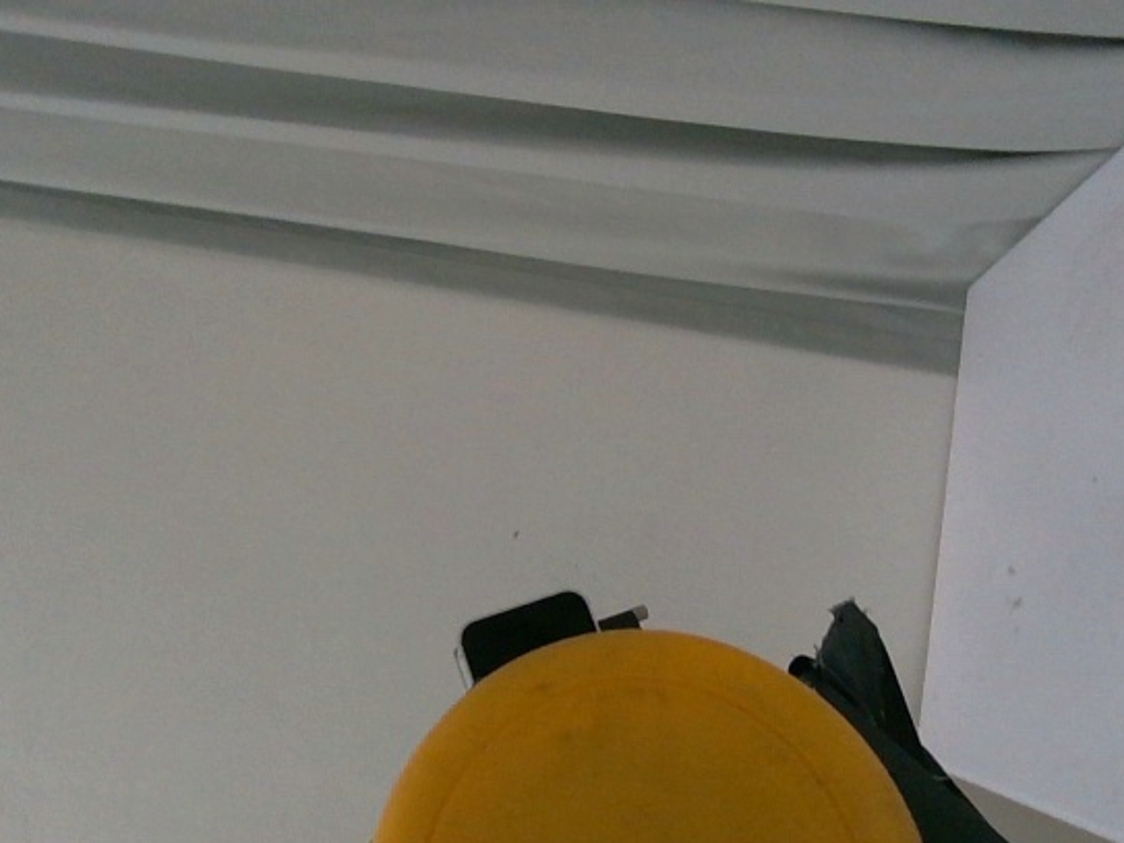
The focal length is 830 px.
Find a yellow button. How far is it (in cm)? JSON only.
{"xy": [638, 817], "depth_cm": 6.2}
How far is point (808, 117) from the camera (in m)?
0.567
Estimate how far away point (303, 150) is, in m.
0.688
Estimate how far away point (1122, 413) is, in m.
0.545
